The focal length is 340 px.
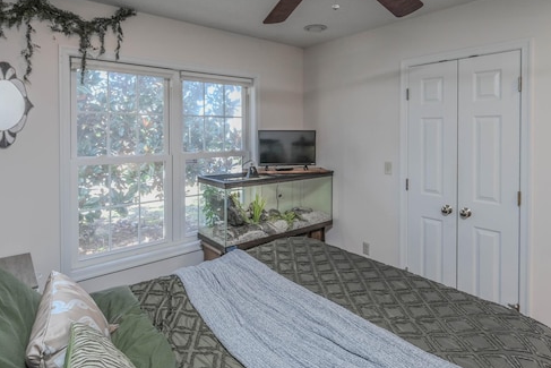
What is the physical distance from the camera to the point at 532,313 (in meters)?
2.44

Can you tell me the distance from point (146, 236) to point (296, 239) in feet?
4.51

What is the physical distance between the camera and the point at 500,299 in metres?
2.58

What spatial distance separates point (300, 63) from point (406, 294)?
297 cm

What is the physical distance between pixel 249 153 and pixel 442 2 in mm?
2136

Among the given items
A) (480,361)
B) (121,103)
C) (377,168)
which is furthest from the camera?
(377,168)

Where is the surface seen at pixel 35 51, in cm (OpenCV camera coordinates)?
(-166, -92, 230)

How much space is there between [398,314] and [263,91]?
267cm

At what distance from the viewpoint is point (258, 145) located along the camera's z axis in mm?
3477

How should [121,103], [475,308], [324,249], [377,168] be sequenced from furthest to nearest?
1. [377,168]
2. [121,103]
3. [324,249]
4. [475,308]

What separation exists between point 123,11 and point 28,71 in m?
0.83

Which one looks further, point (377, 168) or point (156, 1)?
point (377, 168)

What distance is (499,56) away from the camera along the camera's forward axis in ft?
8.09

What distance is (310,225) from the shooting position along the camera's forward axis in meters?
3.55

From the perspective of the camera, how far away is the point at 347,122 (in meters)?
3.54

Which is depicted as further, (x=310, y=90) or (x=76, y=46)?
(x=310, y=90)

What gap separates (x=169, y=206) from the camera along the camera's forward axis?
3079 mm

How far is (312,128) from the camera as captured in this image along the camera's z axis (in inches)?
155

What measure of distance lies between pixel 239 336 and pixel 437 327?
82 cm

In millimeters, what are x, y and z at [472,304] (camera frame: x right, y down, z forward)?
(915, 555, 1650)

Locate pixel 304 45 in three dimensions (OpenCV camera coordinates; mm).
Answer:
(329, -1560, 3822)

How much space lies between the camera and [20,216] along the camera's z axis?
2.33 metres
